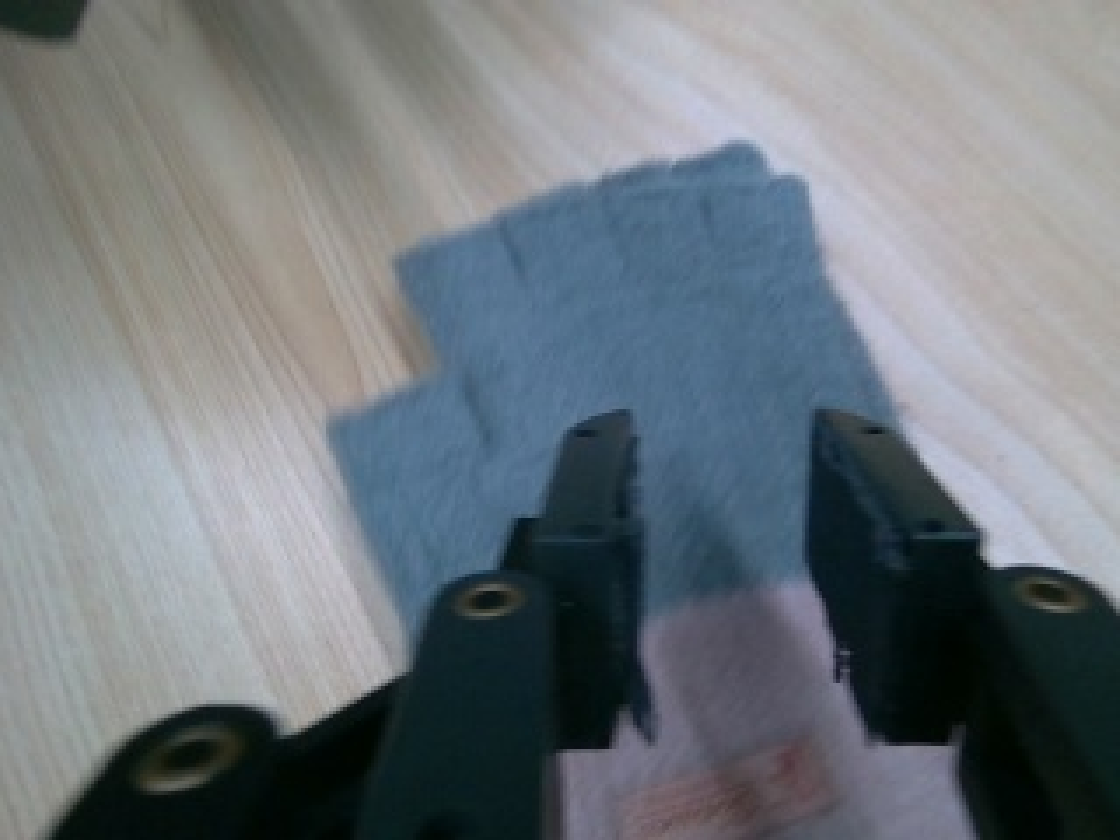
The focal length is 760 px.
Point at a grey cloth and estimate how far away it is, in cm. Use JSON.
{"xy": [635, 295], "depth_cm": 17.1}
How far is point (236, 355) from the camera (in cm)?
17.8
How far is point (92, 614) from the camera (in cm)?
15.6
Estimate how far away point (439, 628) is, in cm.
6.4
